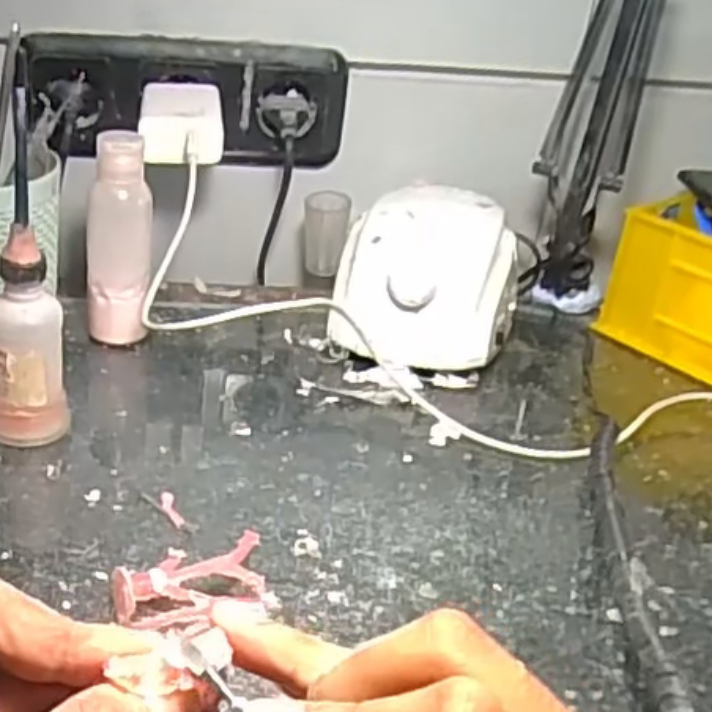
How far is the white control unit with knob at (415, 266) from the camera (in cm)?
59.0
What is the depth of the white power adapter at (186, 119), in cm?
58.9
